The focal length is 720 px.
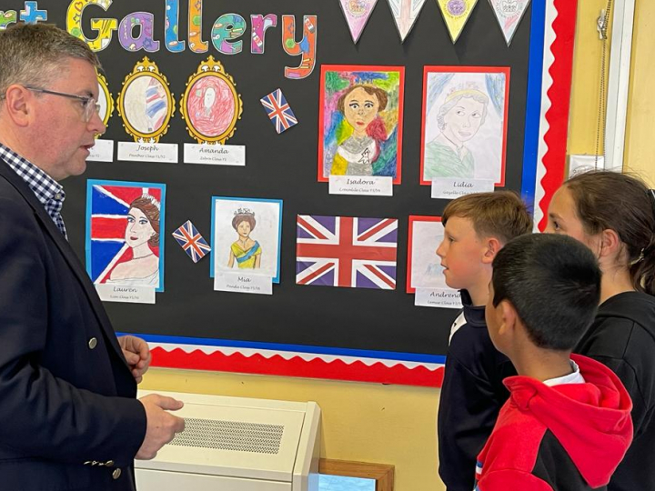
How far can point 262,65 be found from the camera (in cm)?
210

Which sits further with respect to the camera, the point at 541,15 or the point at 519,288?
the point at 541,15

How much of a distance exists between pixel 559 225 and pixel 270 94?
1001 millimetres

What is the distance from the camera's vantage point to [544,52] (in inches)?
77.6

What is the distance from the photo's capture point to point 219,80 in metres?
2.12

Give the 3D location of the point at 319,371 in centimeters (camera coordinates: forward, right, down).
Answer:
(217, -2, 38)

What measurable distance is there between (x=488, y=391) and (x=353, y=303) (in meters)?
0.73

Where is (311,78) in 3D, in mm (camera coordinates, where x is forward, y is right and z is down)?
(2086, -46, -481)

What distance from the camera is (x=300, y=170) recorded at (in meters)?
2.12

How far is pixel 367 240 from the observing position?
212 centimetres

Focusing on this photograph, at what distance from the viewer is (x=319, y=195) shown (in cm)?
212

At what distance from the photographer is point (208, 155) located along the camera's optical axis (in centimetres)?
215

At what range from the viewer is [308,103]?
2096 mm

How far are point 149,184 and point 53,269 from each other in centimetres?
105

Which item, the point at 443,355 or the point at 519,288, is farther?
the point at 443,355

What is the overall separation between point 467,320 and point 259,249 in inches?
32.1

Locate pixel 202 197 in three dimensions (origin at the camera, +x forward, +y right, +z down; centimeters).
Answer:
(217, -38, -14)

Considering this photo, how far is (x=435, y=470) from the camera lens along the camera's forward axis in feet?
7.12

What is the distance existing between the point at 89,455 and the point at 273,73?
128 centimetres

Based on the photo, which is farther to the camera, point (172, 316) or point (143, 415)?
point (172, 316)

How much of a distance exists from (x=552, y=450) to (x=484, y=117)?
1.17 m
